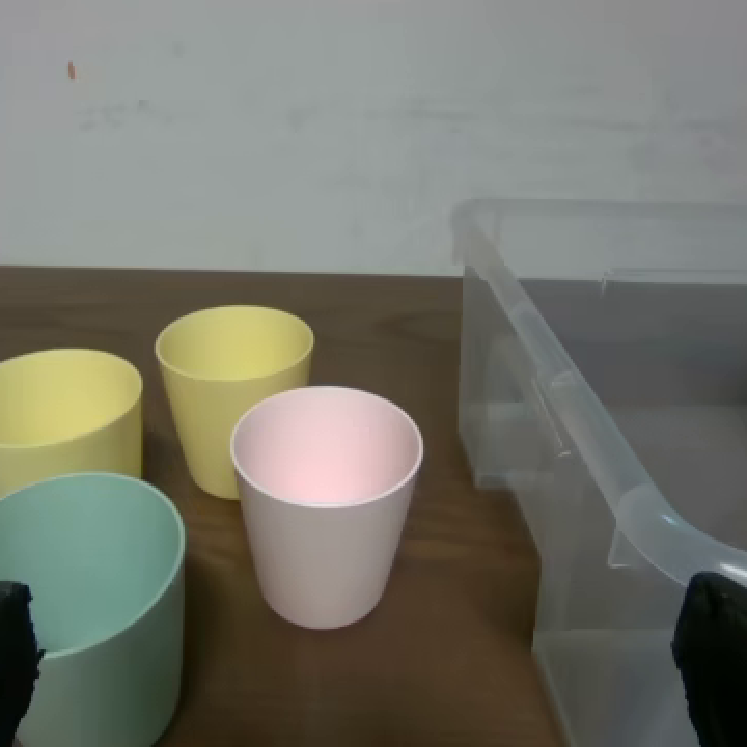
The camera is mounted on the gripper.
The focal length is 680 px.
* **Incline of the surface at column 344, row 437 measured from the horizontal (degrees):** 83
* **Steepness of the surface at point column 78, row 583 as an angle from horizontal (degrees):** 85
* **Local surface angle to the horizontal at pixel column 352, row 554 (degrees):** 82
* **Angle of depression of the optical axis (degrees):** 32
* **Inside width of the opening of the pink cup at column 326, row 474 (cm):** 7.1
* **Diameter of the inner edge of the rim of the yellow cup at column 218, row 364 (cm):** 7.0
